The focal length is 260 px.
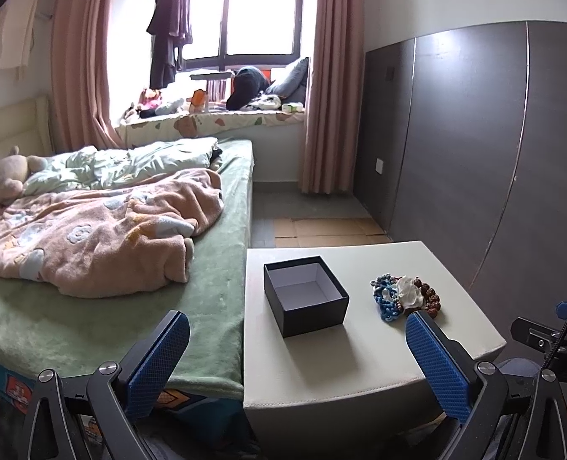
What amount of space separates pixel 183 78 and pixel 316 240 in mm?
2133

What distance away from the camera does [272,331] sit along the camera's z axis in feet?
1.213

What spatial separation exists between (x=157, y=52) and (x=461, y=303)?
2491mm

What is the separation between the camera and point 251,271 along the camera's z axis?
50.1 centimetres

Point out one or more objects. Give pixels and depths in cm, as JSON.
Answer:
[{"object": "counter", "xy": [336, 369], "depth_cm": 30.8}]

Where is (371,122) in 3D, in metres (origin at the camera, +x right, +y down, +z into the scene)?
(0.600, -0.745, 1.614)

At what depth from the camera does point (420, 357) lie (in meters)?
0.089

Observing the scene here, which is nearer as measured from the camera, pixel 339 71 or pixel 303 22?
pixel 339 71

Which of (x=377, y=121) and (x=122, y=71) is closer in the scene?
(x=377, y=121)

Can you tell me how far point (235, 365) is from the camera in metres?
0.317

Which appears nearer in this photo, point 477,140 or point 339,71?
point 477,140

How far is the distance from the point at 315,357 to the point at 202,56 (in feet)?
9.686

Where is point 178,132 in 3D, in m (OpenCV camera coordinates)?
(-0.787, -0.734, 1.740)

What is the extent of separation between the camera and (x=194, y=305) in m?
0.410

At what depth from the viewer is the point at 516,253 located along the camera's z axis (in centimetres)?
55.2

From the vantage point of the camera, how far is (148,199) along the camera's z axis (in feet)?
1.958

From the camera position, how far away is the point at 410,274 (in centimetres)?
49.1

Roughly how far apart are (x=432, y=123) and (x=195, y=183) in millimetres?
1020
